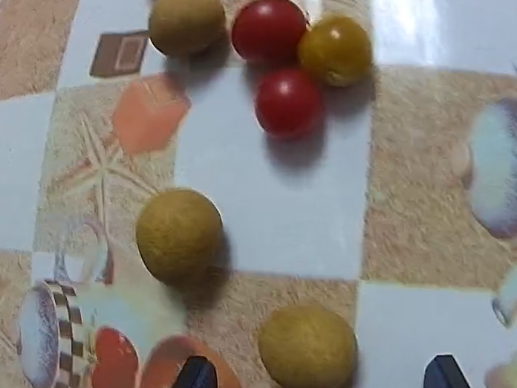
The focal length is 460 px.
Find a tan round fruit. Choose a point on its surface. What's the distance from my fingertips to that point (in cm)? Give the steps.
Where the fingertips would meet: pixel (322, 378), depth: about 12.9 cm
Tan round fruit: pixel (307, 346), depth: about 11.5 cm
Forward = object depth - fingertip depth = 11.5 - 12.9 = -1.4 cm
Right of the fingertips: about -0.4 cm
Down from the fingertips: about -1.2 cm
Total distance = sqrt(forward^2 + right^2 + down^2) = sqrt((-1.4)^2 + (-0.4)^2 + (-1.2)^2) = 1.9 cm
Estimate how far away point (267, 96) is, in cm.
12.3
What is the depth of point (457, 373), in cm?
10.6
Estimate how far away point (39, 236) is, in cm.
15.6
